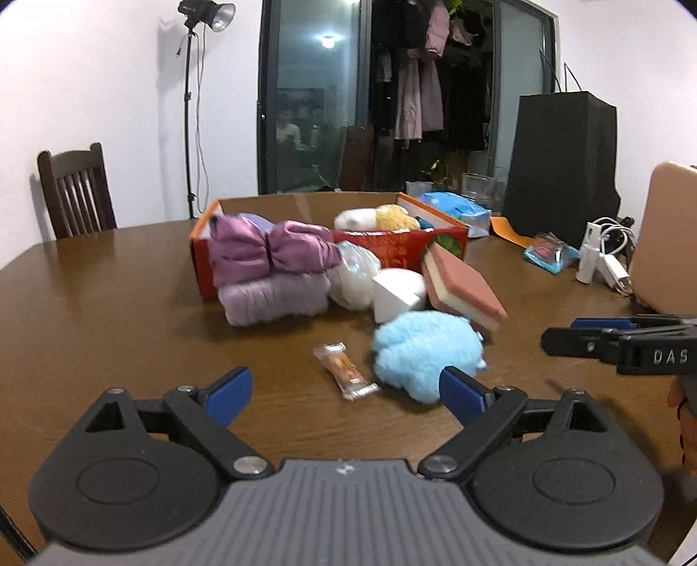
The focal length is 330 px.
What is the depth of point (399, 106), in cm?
286.7
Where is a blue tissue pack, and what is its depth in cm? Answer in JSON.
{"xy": [475, 217], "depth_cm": 55.0}
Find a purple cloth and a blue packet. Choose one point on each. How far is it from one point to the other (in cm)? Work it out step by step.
Purple cloth: pixel (243, 254), depth ≈ 26.3 cm
Blue packet: pixel (548, 252), depth ≈ 47.4 cm
Offset in the image plane ≈ 42.9 cm
Depth offset = 47.4 - 26.3 = 21.1 cm
Total distance = √(offset in the image plane² + depth offset²) = √(42.9² + 21.1²) = 47.8 cm
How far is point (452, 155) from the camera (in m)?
3.543
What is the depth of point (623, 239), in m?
0.428
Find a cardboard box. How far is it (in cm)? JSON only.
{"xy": [320, 209], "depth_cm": 54.4}
